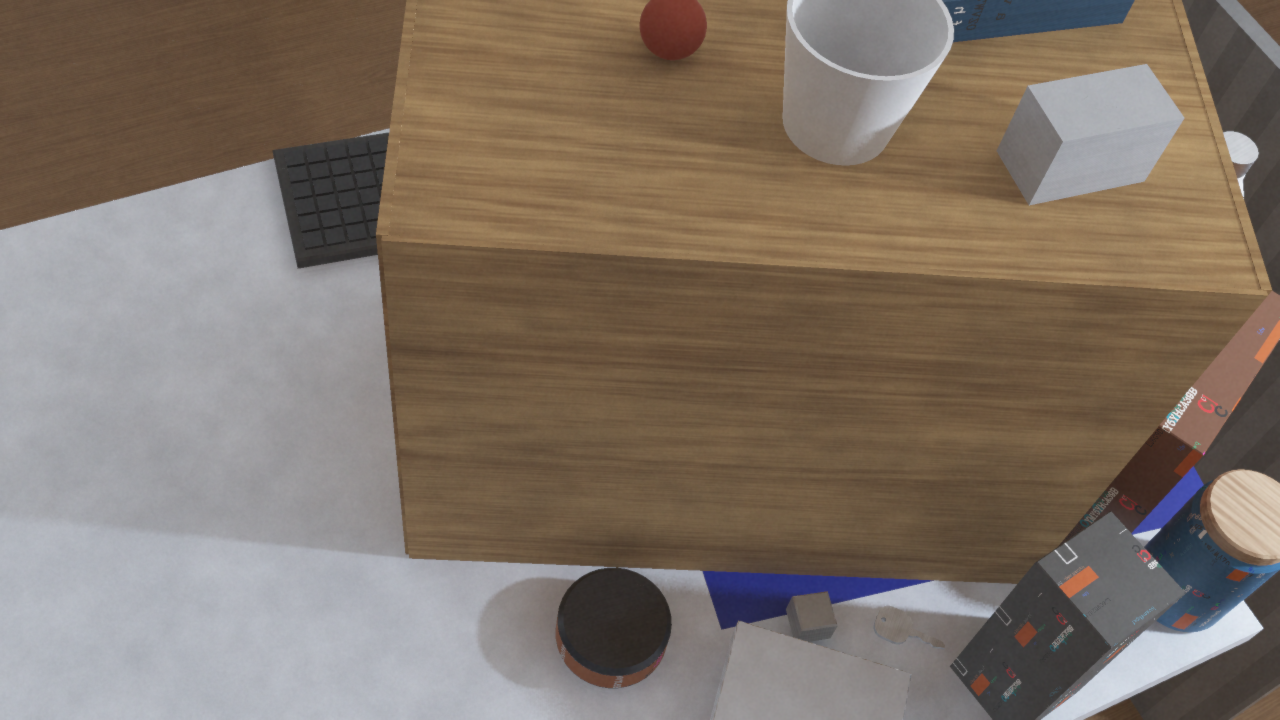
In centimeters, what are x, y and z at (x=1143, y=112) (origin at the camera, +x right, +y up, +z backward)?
(27.9, 13.7, -75.8)

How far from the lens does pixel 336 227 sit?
120.4 centimetres

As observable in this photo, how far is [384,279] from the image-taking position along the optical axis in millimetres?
758

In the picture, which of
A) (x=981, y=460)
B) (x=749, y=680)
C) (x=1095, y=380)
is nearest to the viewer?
(x=1095, y=380)

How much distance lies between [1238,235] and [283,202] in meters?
0.794

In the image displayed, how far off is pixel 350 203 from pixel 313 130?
1.006m

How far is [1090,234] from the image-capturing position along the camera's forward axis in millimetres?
778

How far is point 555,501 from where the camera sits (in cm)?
97.6

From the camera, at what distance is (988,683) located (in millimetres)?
1015

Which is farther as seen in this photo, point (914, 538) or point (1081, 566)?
point (914, 538)

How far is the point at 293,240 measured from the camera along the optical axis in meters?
1.192

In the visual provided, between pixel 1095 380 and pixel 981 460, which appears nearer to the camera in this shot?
pixel 1095 380

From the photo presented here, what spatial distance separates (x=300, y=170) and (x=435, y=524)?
398 mm

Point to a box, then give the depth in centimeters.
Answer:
(1065,622), 89.6 centimeters

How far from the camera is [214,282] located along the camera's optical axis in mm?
1176

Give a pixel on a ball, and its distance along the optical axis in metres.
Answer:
(673, 27), 0.787 metres

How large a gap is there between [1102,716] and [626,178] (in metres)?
1.298

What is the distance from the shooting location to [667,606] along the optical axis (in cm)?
102.3

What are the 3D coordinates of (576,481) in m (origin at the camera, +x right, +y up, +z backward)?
(-0.044, -0.084, -0.951)
